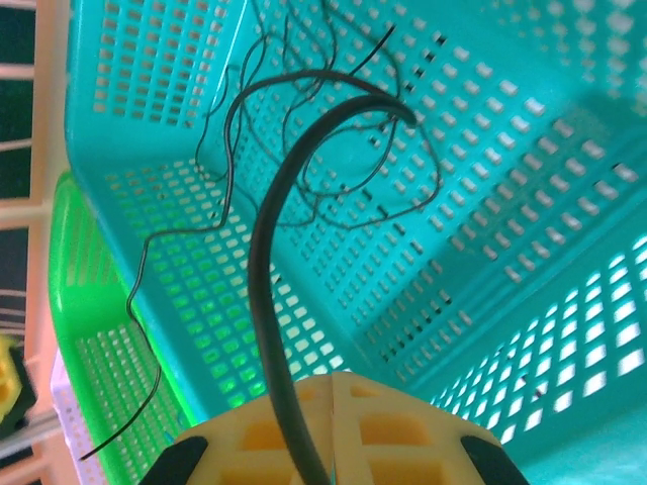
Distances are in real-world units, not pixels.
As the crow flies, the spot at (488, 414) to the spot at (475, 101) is 5.5 inches.
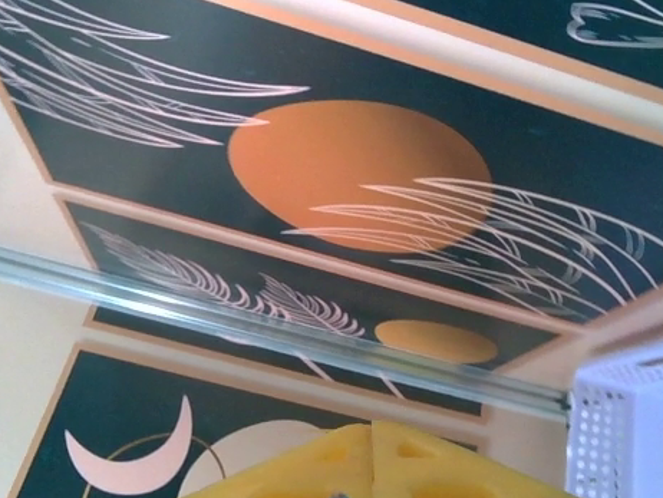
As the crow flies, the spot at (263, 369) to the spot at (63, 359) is 11.0 inches.
